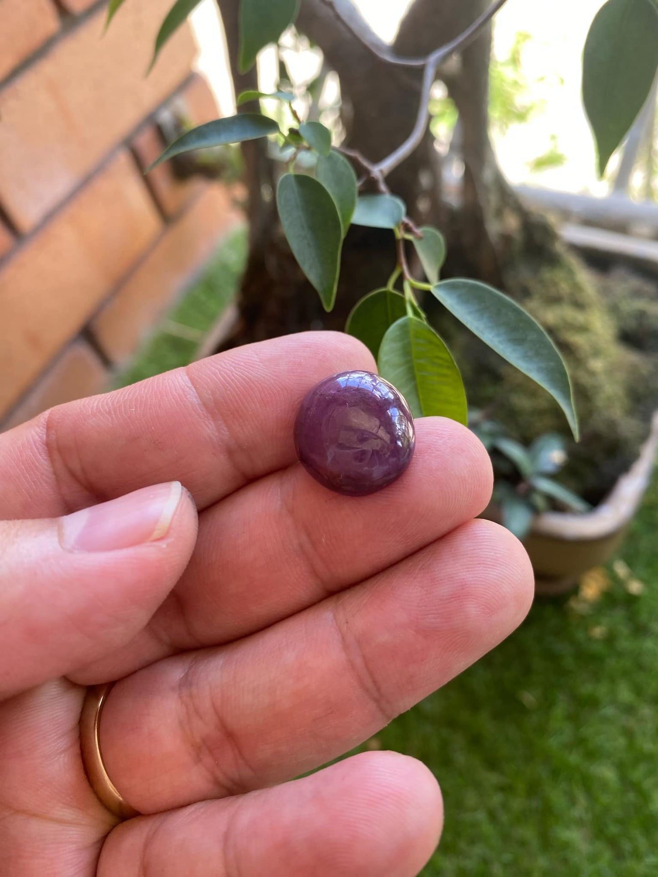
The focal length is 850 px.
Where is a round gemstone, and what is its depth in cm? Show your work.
Location: (354, 433)
Edge pixels: (338, 374), (371, 492)
Apparent span = √((371 − 338)² + (492 − 374)²) = 123 px
Real span ≈ 1.8 cm
Depth = focal length × real span ÷ apparent span = 850 × 1.8 ÷ 123 = 12.4 cm
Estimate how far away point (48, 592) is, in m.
0.113
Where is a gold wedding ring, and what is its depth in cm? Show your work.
Location: (95, 754)
Edge pixels: (87, 691), (117, 816)
Apparent span = √((117 − 87)² + (816 − 691)²) = 129 px
Real span ≈ 2.0 cm
Depth = focal length × real span ÷ apparent span = 850 × 2.0 ÷ 129 = 13.2 cm
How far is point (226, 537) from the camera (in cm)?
14.0
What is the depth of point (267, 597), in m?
0.140
